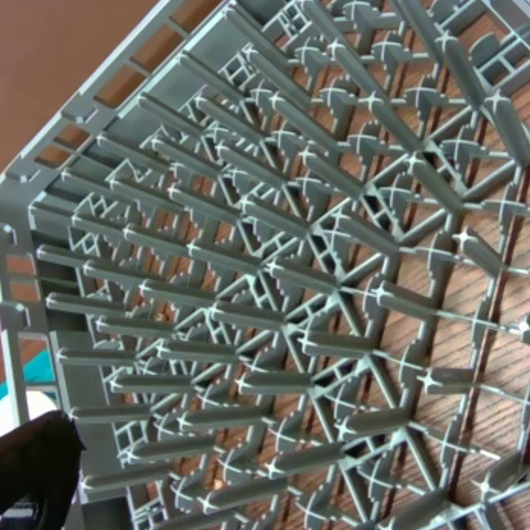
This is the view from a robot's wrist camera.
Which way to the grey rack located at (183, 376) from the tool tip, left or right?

left

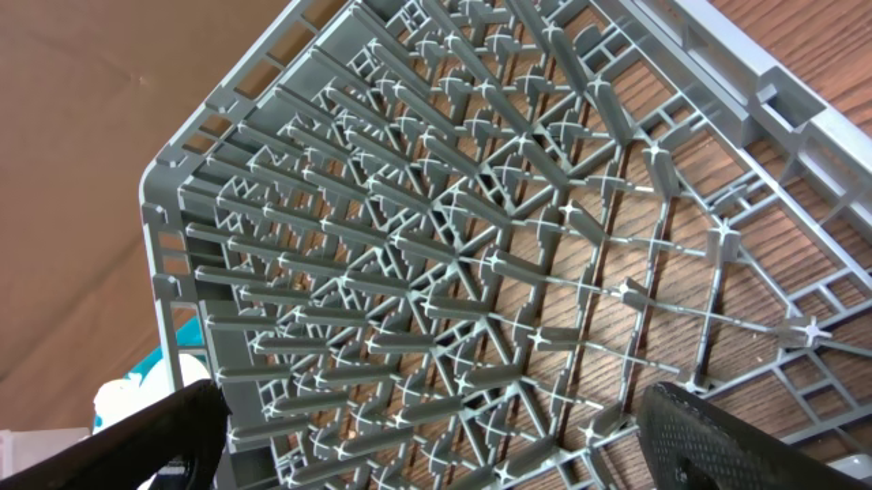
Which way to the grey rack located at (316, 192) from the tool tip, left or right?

left

